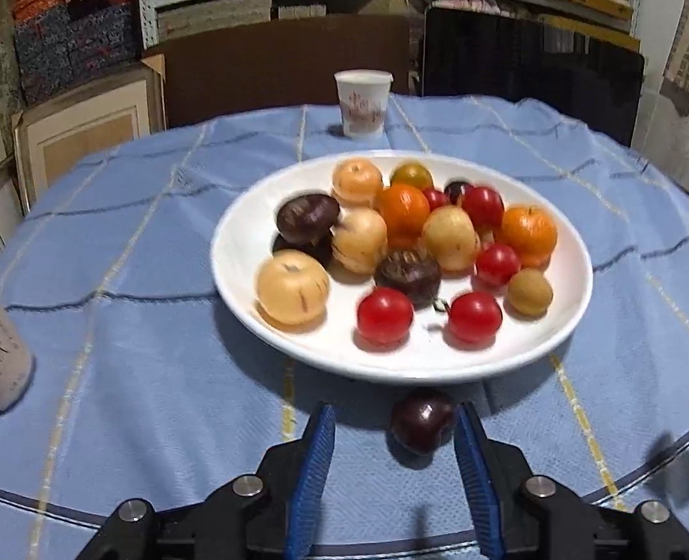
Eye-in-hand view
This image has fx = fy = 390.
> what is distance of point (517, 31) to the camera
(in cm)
104.9 centimeters.
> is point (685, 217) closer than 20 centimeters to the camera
Nope.
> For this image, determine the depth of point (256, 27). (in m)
1.060 meters.
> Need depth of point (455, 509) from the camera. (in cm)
14.7 centimeters.
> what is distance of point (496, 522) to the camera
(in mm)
63 millimeters.
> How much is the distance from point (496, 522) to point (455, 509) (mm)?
102 millimeters.
